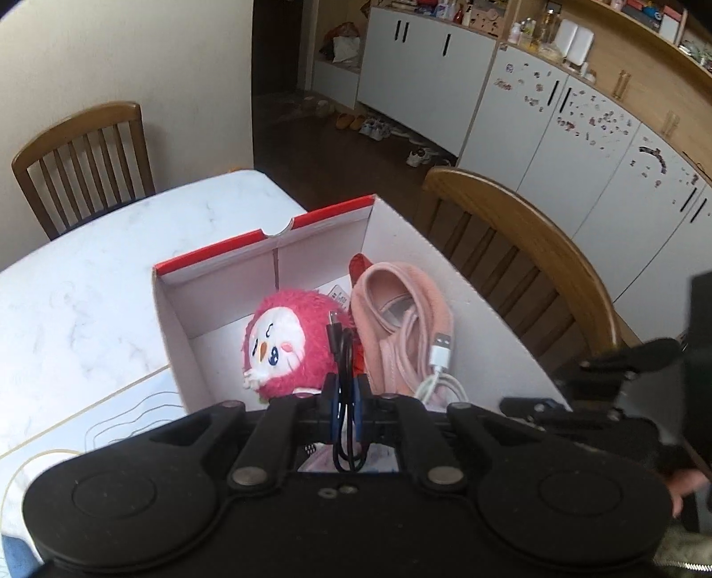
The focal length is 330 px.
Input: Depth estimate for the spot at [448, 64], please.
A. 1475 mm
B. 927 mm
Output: A
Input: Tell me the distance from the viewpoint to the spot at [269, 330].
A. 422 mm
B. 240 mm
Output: B
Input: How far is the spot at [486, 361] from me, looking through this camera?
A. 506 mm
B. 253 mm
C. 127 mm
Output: B
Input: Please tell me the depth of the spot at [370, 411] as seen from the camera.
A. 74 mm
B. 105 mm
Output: B
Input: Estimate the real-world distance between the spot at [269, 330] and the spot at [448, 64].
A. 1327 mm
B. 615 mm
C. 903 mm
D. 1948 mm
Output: D
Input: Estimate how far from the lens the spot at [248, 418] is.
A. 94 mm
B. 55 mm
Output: A
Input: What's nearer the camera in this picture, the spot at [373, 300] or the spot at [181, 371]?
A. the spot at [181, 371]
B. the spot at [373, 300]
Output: A
